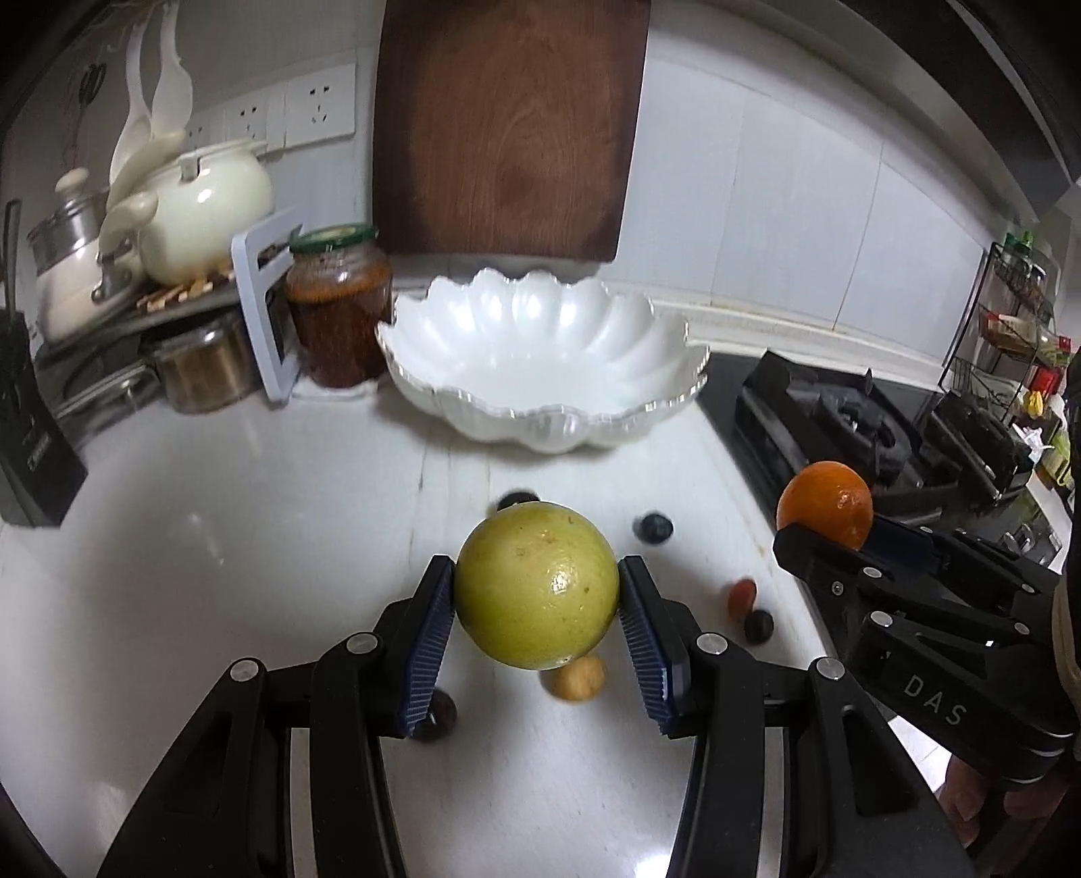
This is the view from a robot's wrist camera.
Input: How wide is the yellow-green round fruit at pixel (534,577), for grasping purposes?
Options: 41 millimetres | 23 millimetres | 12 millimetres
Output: 41 millimetres
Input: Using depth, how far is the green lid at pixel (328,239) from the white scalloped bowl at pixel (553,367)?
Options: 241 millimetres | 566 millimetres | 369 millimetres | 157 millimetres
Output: 241 millimetres
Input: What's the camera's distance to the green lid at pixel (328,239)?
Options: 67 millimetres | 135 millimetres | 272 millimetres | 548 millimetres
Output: 272 millimetres
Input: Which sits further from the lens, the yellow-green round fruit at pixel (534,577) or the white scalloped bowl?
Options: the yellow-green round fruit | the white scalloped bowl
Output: the white scalloped bowl
